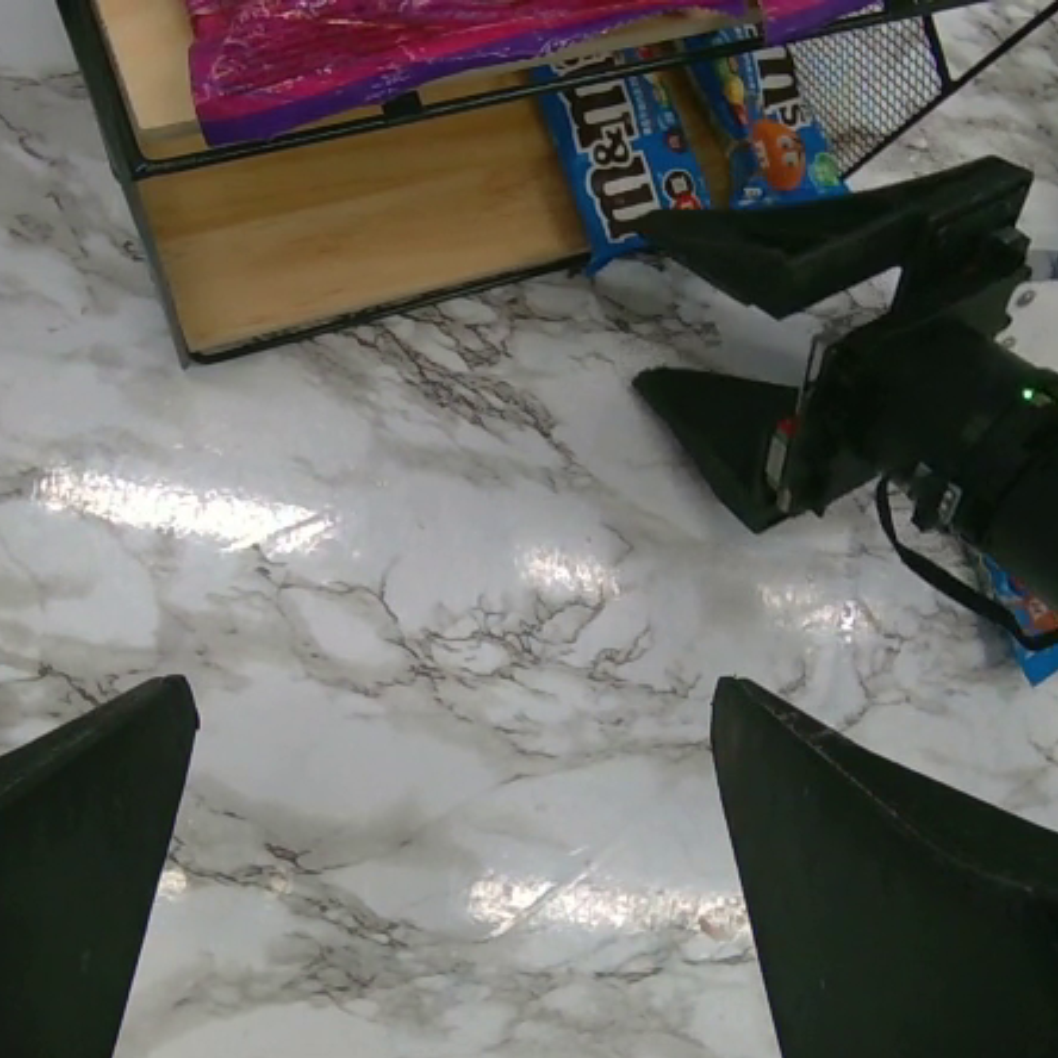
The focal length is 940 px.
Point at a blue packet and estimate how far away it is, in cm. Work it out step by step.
Position in the image: (615, 129)
Edge pixels: (571, 183), (690, 148)
Span in the image = sqrt((690 - 571)^2 + (183 - 148)^2) = 124 px
Real span: about 5.3 cm
Distance from the camera = focal length * real span / span in the image = 940 * 5.3 / 124 = 40.2 cm
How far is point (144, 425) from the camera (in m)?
0.366
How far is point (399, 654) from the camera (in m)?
0.385
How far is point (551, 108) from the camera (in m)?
0.375
